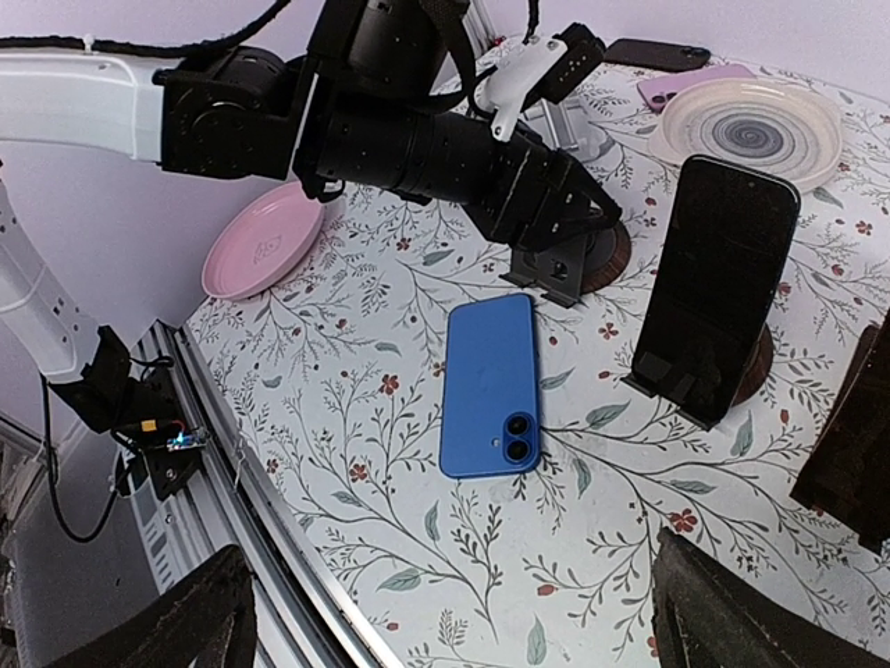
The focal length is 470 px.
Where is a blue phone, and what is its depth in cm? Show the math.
Location: (490, 404)
Edges: (445, 387), (537, 384)
Size in the image = sqrt((537 - 445)**2 + (387 - 384)**2) = 92 px
Physical size ~ 6.9 cm
Depth = focal length * physical size / size in the image = 470 * 6.9 / 92 = 35.2 cm
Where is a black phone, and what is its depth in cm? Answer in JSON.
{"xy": [662, 56], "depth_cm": 50.1}
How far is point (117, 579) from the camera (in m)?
0.373
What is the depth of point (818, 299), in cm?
27.1
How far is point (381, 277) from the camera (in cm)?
46.4
